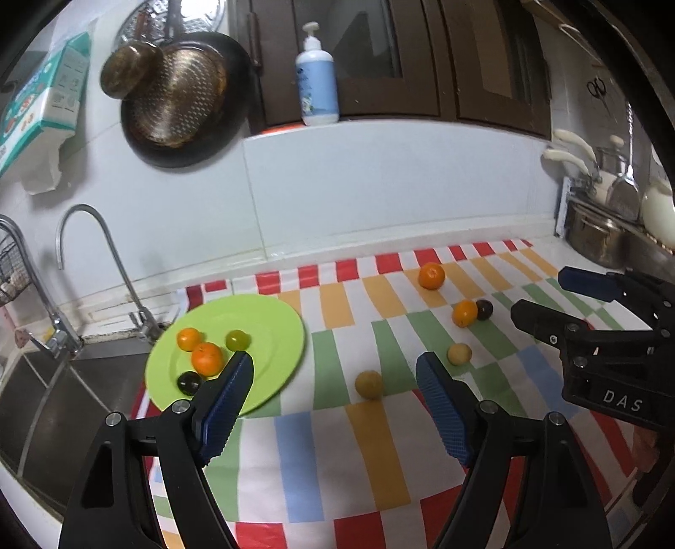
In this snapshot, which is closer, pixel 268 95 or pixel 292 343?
pixel 292 343

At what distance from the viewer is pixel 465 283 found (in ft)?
1.239

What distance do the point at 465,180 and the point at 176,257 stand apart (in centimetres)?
55.3

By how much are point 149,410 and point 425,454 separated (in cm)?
30.3

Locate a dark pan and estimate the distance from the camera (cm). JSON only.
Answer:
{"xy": [182, 101], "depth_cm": 23.8}

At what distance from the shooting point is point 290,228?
416 millimetres

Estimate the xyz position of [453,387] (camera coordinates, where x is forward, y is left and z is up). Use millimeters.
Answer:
(82, -43, -36)

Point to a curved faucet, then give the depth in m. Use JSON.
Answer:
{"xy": [118, 260], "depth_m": 0.286}

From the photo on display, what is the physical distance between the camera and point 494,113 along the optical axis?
0.402 meters

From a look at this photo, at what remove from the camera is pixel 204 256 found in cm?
41.2

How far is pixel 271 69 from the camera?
31.8 centimetres

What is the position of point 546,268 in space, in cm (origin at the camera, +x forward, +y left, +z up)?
(38.0, -41.5, 3.7)

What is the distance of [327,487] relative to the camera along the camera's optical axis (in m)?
0.163

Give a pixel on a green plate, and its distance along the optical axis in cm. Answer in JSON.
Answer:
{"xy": [270, 338], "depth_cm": 31.4}

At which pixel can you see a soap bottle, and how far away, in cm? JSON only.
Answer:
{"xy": [317, 80], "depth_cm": 30.0}

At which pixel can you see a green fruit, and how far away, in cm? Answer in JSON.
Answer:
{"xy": [237, 339], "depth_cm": 29.6}

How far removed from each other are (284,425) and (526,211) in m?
0.645

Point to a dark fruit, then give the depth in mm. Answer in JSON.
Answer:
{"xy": [189, 383], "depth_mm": 234}

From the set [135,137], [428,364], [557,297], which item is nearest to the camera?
[428,364]

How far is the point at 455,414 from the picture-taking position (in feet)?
0.228

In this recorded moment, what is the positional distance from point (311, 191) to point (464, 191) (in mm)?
291

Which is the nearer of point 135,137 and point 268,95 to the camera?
point 135,137

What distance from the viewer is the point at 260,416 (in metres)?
0.228
